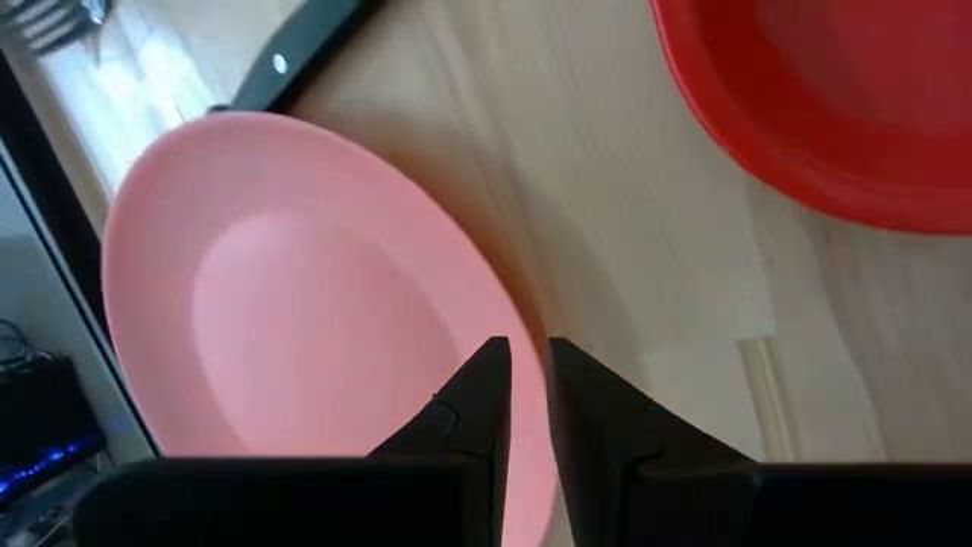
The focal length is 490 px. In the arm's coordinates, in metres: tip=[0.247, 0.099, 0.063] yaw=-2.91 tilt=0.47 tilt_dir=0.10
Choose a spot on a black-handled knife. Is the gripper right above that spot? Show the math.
Black-handled knife: pixel (275, 69)
Spot straight below the gripper: (609, 282)
Offset right in the image ~ -0.125 m
Offset up in the image ~ 0.073 m
Image right, in the arm's axes = (cos(yaw), sin(yaw)) = (cos(-2.91), sin(-2.91)) = (-0.973, -0.230)
Image up, in the arm's axes = (-sin(yaw), cos(yaw)) = (0.230, -0.973)
Move = offset right * image right + offset up * image up = -0.125 * (-0.973, -0.230) + 0.073 * (0.230, -0.973) = (0.138, -0.042) m
New position = tip + move = (0.247, 0.099) + (0.138, -0.042) = (0.385, 0.057) m
Distance to move = sqrt(0.138**2 + (-0.042)**2) = 0.144 m
Lined up (within 0.02 m)? 0.144 >= 0.02, so no
